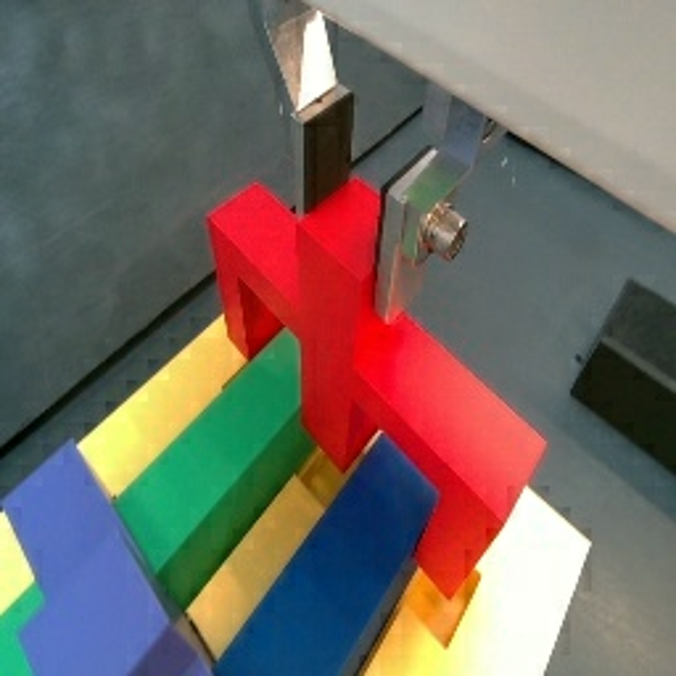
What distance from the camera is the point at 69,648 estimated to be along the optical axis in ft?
0.37

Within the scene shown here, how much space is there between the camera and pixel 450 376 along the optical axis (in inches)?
5.98

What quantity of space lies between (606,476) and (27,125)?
44.5 centimetres

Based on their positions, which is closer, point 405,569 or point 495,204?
point 405,569

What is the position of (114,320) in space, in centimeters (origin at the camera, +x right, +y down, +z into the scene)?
(-16.7, -1.2, 31.9)

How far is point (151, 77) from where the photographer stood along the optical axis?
33.9 cm

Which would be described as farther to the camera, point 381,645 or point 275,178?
point 275,178

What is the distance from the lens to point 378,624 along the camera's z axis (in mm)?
178

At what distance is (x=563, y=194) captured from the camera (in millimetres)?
448

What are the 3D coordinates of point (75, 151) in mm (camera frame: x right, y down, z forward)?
(-191, -106, 307)

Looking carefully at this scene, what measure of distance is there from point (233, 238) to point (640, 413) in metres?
0.28

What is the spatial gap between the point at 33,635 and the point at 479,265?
370 millimetres

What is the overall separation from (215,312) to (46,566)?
21.6cm

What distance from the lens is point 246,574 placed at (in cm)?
19.4

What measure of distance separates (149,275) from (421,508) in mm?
259

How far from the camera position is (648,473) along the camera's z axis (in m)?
0.28

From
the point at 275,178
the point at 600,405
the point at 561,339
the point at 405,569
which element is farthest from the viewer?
the point at 275,178

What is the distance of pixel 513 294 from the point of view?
36.9 centimetres

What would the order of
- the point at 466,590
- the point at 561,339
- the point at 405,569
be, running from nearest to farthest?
the point at 405,569
the point at 466,590
the point at 561,339

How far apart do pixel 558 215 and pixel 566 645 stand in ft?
1.05

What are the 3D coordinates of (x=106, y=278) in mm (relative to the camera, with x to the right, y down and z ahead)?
(-172, -36, 317)

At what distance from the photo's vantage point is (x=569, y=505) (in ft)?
0.89

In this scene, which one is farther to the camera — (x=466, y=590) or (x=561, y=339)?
(x=561, y=339)
